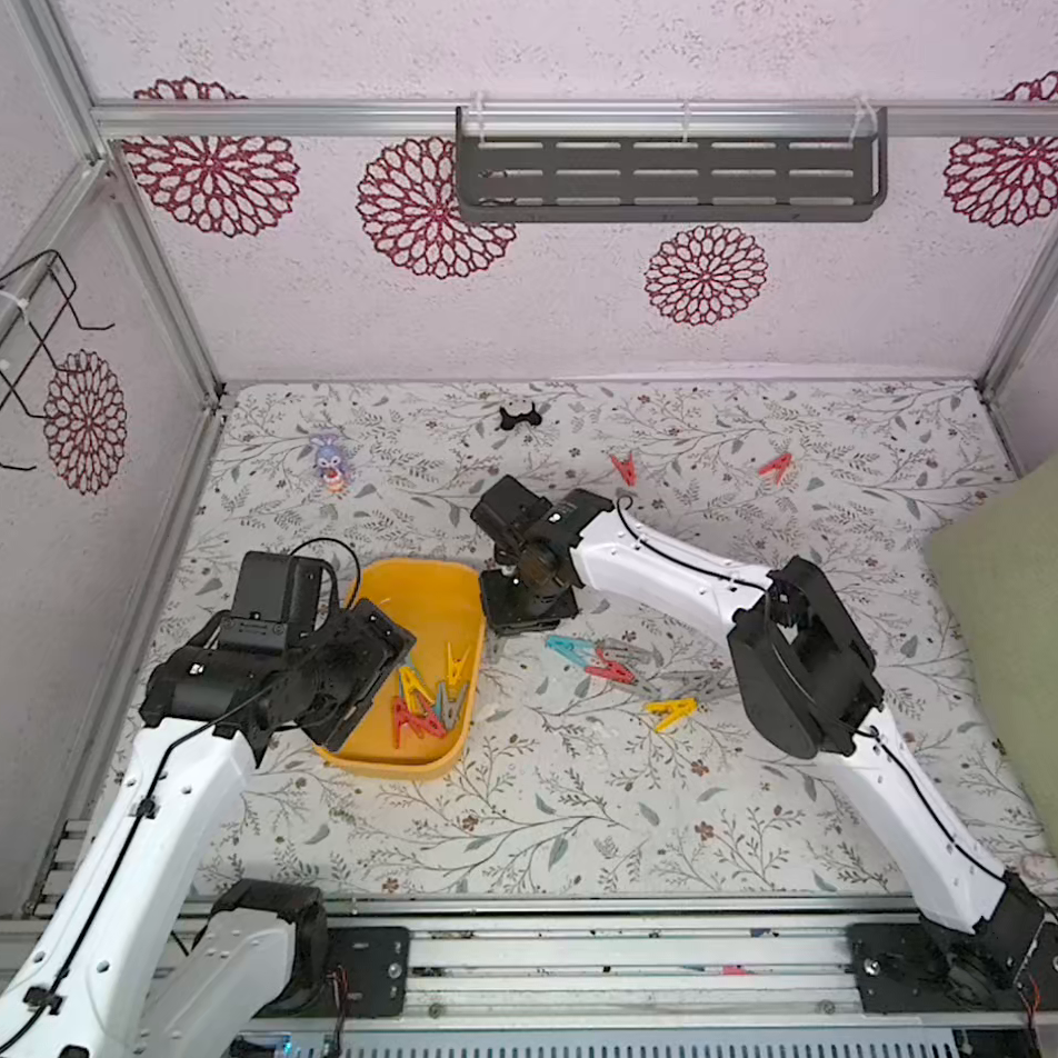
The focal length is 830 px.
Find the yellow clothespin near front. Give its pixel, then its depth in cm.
(670, 712), 91.3 cm
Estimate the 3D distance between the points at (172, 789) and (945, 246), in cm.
109.4
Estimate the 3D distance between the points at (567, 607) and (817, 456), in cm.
46.1
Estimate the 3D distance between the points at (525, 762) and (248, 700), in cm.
43.1
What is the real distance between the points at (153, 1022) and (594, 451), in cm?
79.8
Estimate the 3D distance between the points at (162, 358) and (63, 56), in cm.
41.5
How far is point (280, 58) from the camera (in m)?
0.911
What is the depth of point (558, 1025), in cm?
73.2
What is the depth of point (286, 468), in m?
1.149
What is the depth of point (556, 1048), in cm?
72.3
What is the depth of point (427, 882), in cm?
81.0
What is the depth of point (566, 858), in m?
0.824
